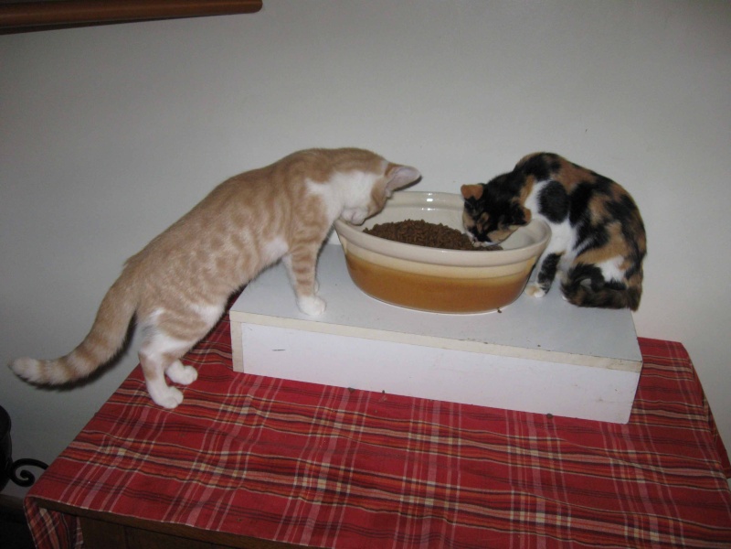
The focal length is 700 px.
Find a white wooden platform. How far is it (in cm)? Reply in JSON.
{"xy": [442, 347], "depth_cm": 95.8}
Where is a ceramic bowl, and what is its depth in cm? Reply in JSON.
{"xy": [439, 264], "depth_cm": 94.5}
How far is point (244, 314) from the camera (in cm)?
99.2
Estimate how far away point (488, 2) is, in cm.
99.7
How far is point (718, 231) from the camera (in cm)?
108.5
